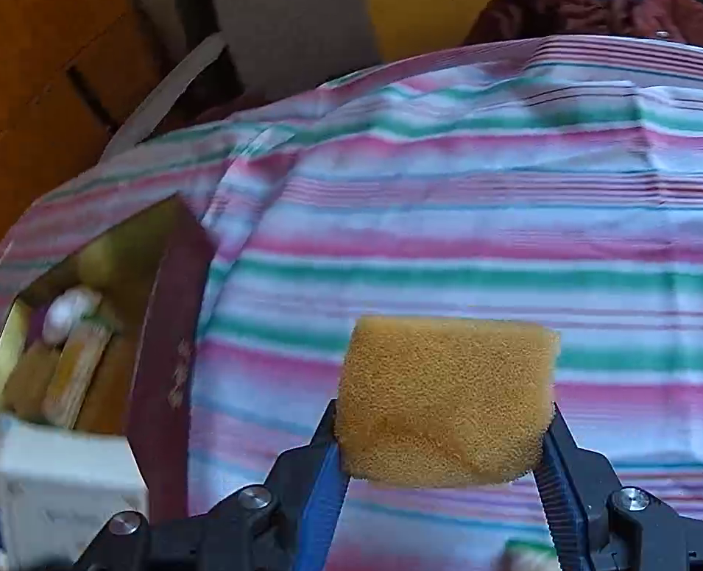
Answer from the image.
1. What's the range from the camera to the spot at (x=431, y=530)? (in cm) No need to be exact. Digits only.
17
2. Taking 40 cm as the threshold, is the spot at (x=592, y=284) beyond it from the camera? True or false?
false
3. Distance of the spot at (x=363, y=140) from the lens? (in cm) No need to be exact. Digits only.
33
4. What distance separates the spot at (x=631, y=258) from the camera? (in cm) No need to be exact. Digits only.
20
